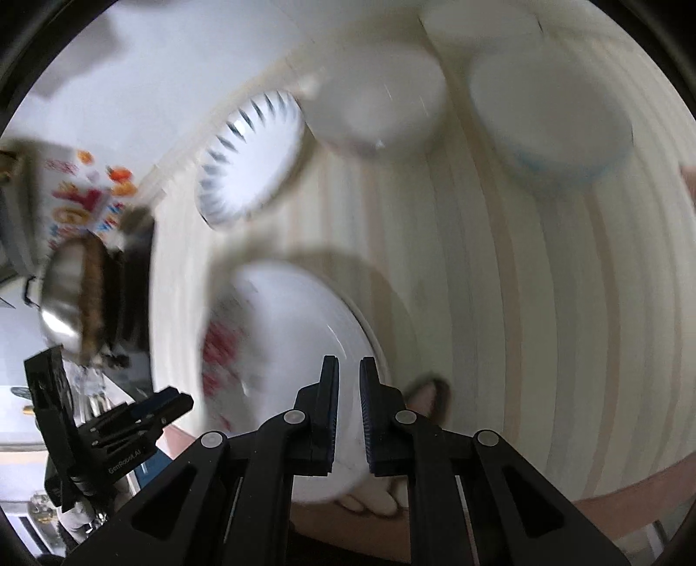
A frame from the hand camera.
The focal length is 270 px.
the point at (211, 384)/the point at (387, 351) farther from lens = The point at (211, 384)
the point at (155, 235)/the point at (436, 409) farther from lens = The point at (155, 235)
the point at (286, 69)/the point at (471, 304) farther from lens = The point at (286, 69)
lens-to-point at (450, 300) distance = 17.9 centimetres
the point at (471, 304)–the point at (450, 300) distance = 1.6 centimetres
